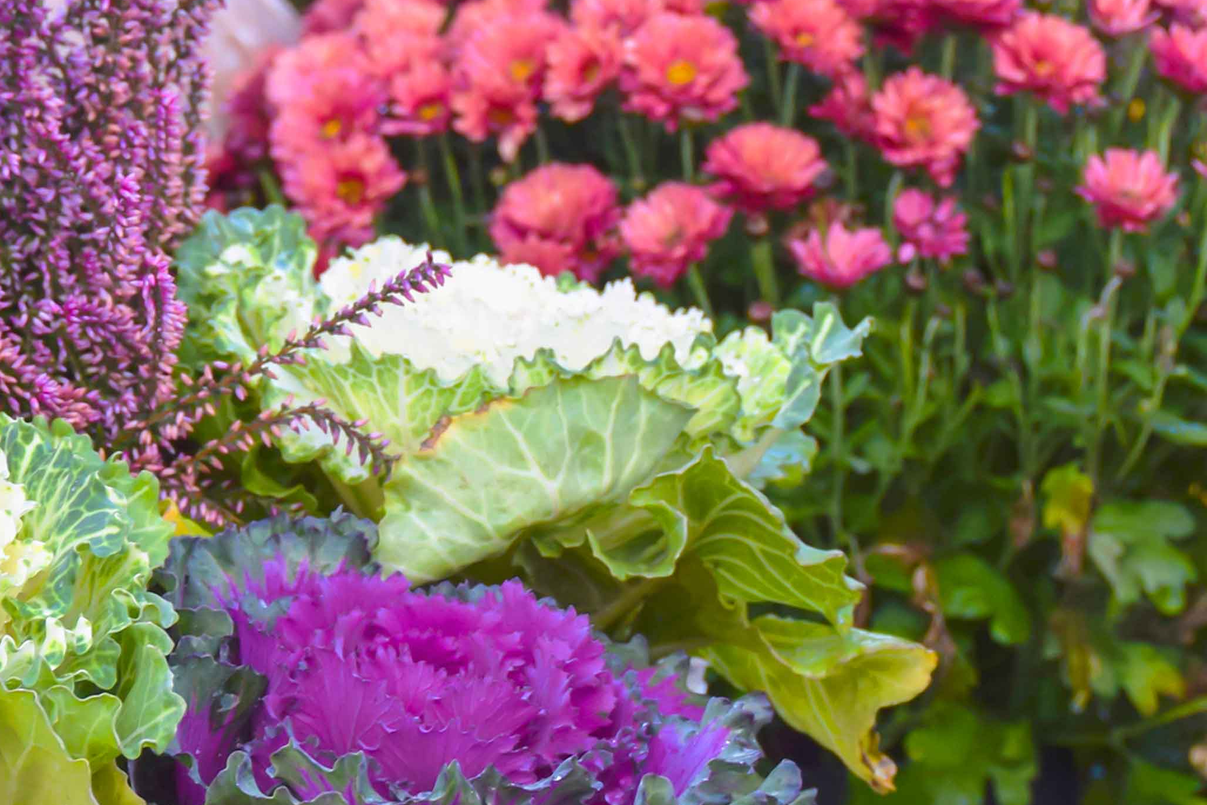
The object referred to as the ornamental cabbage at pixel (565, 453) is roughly 0.270m long.
